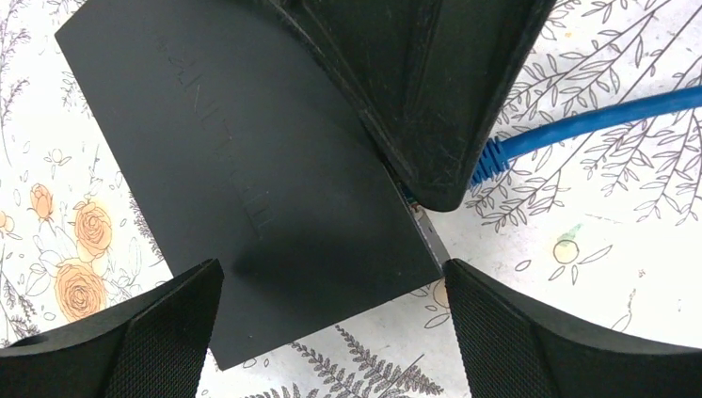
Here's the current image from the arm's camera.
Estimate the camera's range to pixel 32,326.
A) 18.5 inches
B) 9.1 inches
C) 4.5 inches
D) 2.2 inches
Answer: B
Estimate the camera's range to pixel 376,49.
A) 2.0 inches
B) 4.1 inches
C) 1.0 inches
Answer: B
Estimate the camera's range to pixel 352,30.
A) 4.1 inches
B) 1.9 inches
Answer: A
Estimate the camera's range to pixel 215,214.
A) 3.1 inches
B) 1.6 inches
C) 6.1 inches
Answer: C
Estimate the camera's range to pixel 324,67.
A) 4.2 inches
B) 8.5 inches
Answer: A
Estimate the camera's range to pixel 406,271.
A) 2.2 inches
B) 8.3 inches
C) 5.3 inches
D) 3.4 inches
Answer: C
